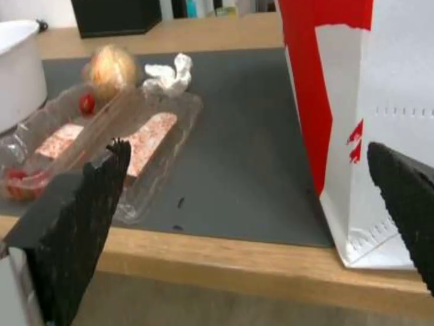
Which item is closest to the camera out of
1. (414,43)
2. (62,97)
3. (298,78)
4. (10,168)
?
(414,43)

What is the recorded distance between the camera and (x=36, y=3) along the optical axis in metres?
0.988

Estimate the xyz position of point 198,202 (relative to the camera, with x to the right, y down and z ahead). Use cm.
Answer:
(-1.9, 3.0, 30.4)

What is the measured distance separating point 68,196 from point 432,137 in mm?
200

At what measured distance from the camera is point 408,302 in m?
0.207

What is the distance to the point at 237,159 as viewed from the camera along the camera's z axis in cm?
34.3

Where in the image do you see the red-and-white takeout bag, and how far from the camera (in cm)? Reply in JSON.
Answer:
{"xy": [419, 84], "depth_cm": 16.6}

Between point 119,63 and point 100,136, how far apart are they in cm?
14.6

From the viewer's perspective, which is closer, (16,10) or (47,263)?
(47,263)

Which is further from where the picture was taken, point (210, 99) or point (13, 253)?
point (210, 99)

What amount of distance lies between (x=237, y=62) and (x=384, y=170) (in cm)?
45.4

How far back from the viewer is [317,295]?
0.229 meters

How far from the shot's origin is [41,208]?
8.6cm

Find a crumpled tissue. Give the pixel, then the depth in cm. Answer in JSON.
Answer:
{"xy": [168, 75], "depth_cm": 46.5}

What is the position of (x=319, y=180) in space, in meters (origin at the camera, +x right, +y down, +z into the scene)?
(0.086, 0.011, 0.238)

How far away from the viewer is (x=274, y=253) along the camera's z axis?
248mm

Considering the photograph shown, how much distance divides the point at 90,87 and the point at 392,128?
451 mm

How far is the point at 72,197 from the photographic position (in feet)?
0.289

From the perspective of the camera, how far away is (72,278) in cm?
8.5

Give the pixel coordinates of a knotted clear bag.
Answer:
(111, 70)
